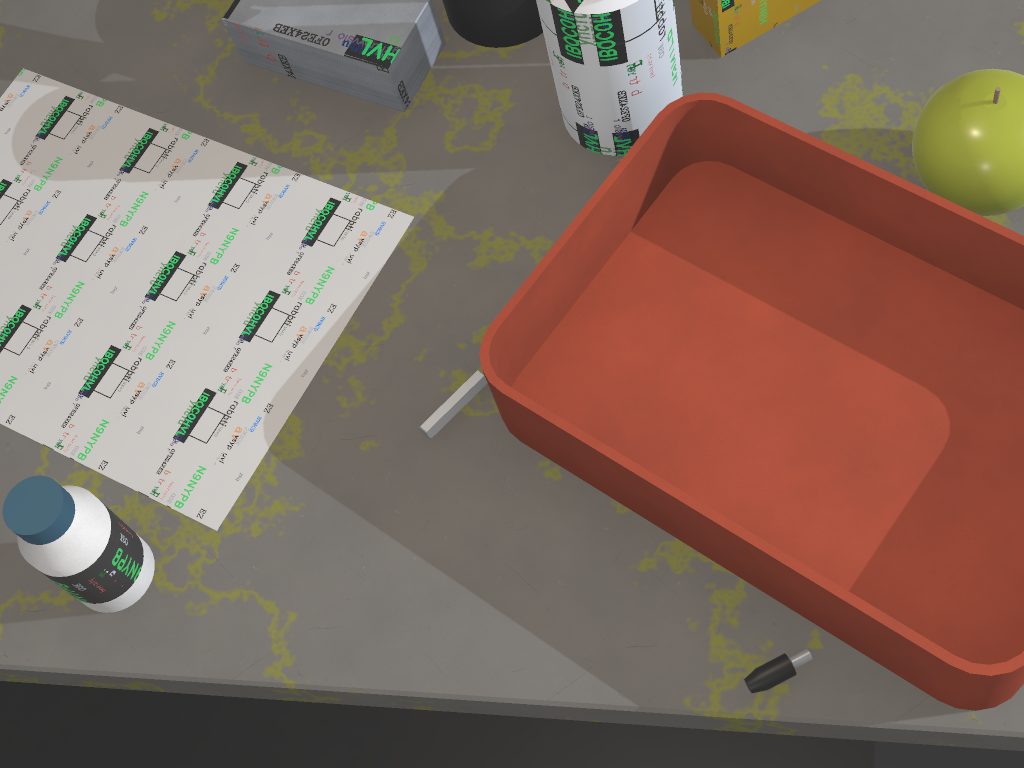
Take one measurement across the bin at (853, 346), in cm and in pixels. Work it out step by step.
Real size ~ 21.0 cm
Endpoints: (719, 564), (945, 199)
Size in the image = sqrt((945 - 719)**2 + (564 - 199)**2) = 429 px
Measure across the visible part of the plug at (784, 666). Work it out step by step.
Real size ~ 3.4 cm
Endpoints: (747, 686), (811, 653)
Size in the image = sqrt((811 - 747)**2 + (686 - 653)**2) = 72 px
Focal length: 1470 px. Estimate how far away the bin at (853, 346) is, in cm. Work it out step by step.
Depth = focal length * real size / size in the image = 1470 * 21.0 / 429 = 72.0 cm
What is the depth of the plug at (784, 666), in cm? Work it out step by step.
Depth = focal length * real size / size in the image = 1470 * 3.4 / 72 = 69.4 cm
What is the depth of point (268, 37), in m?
0.871
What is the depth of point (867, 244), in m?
0.780
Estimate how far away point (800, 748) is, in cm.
152.3
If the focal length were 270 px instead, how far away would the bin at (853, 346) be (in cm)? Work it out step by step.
Depth = focal length * real size / size in the image = 270 * 21.0 / 429 = 13.2 cm
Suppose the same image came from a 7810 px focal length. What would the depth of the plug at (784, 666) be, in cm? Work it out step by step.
Depth = focal length * real size / size in the image = 7810 * 3.4 / 72 = 368.8 cm
